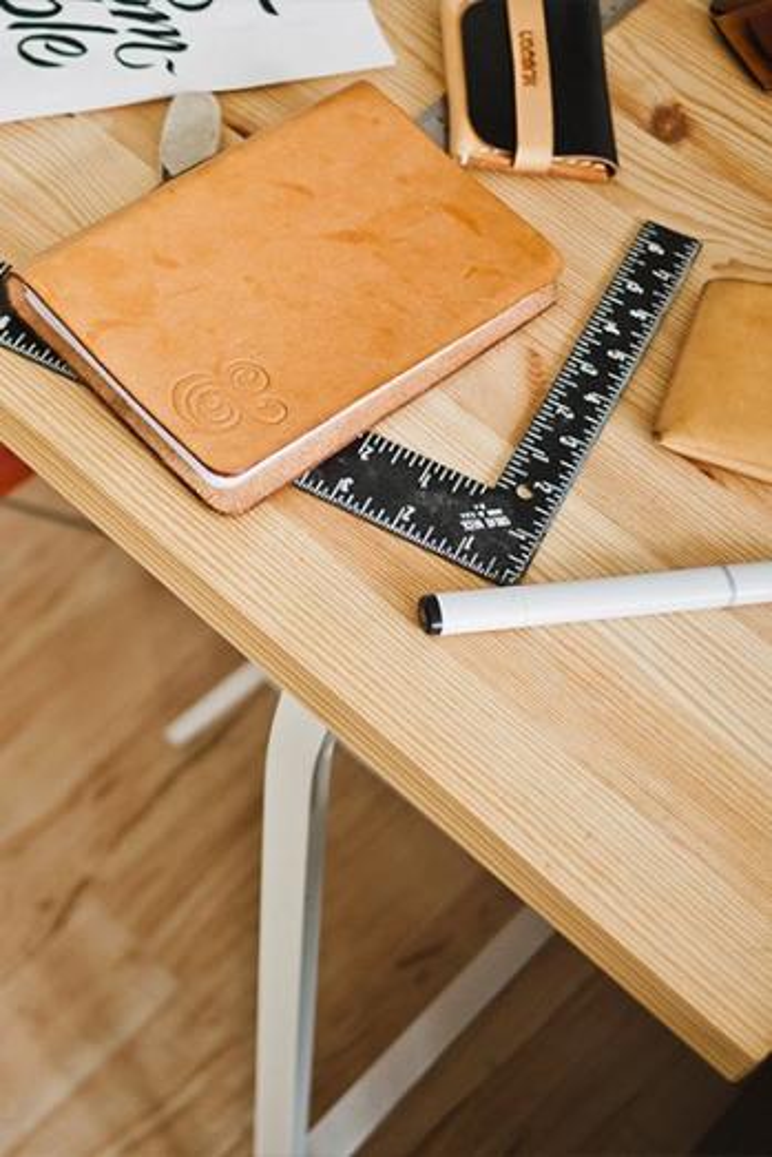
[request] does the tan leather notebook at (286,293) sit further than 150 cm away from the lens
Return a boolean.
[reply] false
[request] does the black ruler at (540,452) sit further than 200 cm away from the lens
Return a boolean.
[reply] false
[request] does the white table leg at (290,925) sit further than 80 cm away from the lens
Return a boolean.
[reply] true
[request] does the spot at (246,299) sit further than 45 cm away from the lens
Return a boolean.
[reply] true
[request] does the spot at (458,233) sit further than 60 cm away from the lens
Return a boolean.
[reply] true
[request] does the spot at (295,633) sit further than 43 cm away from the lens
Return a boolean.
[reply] true
